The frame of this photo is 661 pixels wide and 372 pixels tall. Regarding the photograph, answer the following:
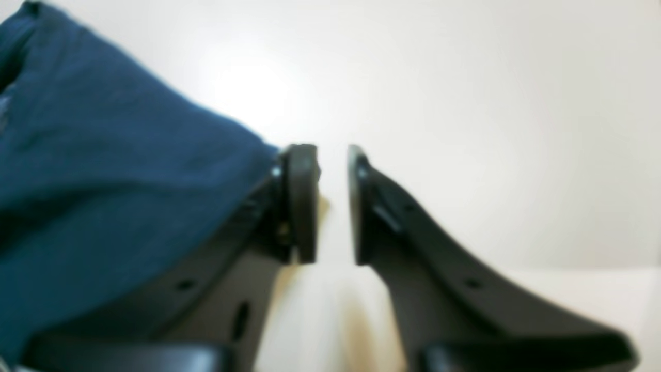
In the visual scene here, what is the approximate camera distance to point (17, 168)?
14.9 centimetres

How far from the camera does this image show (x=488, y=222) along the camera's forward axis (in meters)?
0.196

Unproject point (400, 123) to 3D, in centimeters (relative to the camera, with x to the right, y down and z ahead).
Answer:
(5.2, -4.7, 21.1)

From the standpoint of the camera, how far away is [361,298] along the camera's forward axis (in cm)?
17.7

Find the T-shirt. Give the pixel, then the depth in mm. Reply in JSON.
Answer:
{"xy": [103, 180], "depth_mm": 154}

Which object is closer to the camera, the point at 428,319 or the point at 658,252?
the point at 428,319

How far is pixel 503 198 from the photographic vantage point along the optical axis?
0.202 meters

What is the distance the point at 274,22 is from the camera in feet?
0.745

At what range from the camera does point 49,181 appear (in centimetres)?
14.9

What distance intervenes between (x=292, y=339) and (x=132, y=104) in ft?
0.553

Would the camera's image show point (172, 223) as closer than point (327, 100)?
Yes

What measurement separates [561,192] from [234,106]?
0.247m

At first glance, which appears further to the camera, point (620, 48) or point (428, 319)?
point (620, 48)

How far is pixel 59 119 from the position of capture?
0.157 meters

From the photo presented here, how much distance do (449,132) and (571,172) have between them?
96 millimetres

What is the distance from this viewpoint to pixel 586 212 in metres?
0.203

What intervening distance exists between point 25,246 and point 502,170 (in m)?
0.301

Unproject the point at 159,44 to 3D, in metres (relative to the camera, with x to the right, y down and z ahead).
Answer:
(-0.131, -0.108, 0.215)
